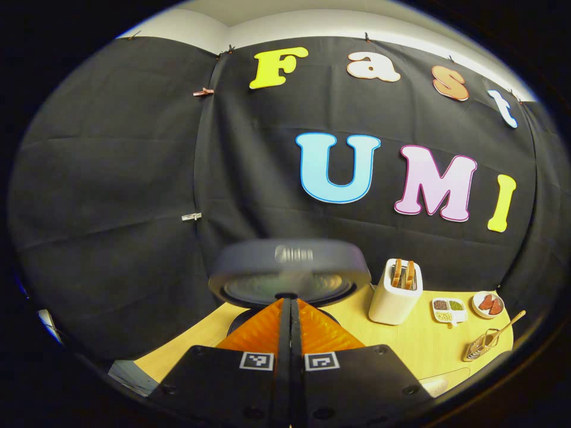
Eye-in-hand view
The spot at (309,101) is at a depth of 70.1 centimetres.
Comparing how far the spot at (217,151) and the spot at (402,155) are from the camera, the farther is the spot at (217,151).
Along the camera's viewing axis, the spot at (323,93) is 66.8 centimetres out.
The spot at (216,128) is at a depth of 87.5 centimetres.
The camera depth at the spot at (364,329) is 44.2 centimetres.
